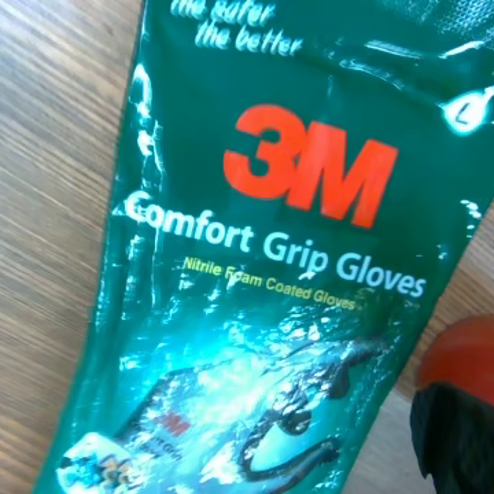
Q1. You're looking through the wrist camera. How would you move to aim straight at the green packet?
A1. 42 mm to the right, 46 mm up

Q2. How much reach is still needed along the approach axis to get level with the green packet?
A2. around 84 mm

